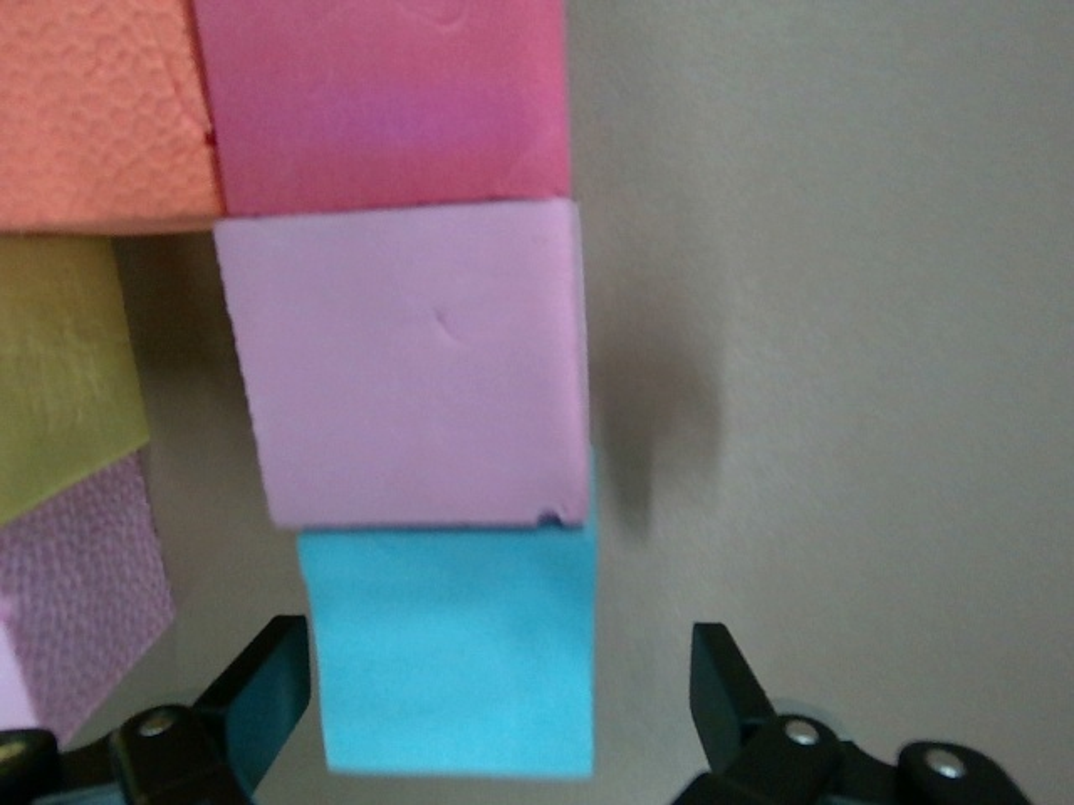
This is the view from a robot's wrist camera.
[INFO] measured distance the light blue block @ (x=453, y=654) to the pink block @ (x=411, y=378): 2.4 inches
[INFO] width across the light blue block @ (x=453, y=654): 2.4 inches
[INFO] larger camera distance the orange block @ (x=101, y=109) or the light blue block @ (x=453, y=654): the light blue block
